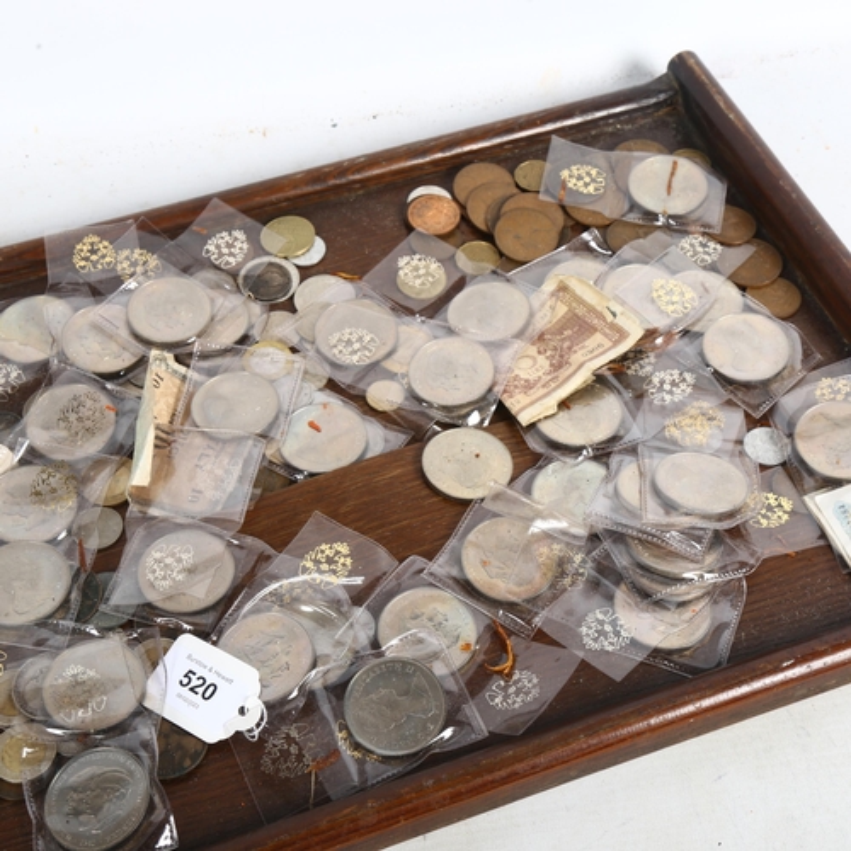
For this image, is the copper coin at (526, 235) less than 40 cm away from the camera?
Answer:
no
Estimate depth: the silver coin at (94, 685). [cm]
Answer:
64.8 cm
Camera-to-paper price tag range, in cm?
Answer:
65.1 cm
depth of the clear plastic coin bag at (635, 186)
[cm]
Answer:
78.5 cm
Check: the spot at (805, 644) nearer than 30 cm to camera?
Answer:
no
When you look at this photo, can you tell me which of the two, the spot at (616, 552) or the spot at (805, 60), is positioned farther away from the camera that took it?
Answer:
the spot at (805, 60)
Between the clear plastic coin bag at (635, 186) and the paper price tag at (205, 690), what's the distance, in cm?
Answer:
30.9 cm
